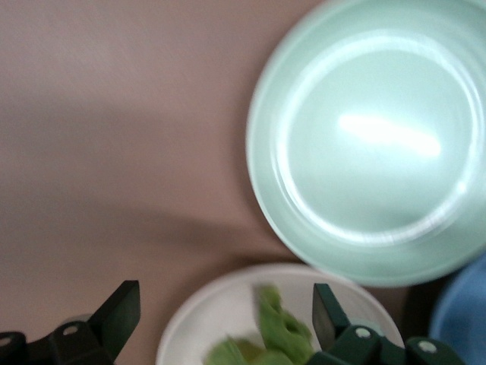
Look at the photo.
The lateral offset of the plate near (x=193, y=326) from the gripper fingertips is 0.031 m to the left.
In the pointing direction, the distance still to close between the jaws and the plate near (x=193, y=326) is 0.064 m.
The gap between the jaw tips and the lettuce near (x=284, y=334) is about 0.095 m.
